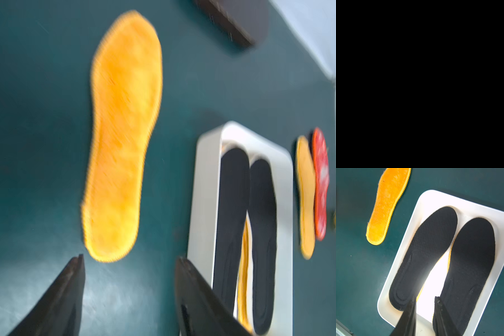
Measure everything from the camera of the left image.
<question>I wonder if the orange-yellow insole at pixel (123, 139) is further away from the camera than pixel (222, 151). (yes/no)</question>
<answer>no</answer>
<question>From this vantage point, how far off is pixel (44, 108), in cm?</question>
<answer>13.6cm</answer>
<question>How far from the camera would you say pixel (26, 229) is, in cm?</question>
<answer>12.6cm</answer>
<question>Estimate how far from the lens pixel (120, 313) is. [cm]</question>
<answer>17.5cm</answer>
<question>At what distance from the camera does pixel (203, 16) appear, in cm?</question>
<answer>27.3cm</answer>
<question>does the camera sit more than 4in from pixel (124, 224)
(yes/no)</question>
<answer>yes</answer>
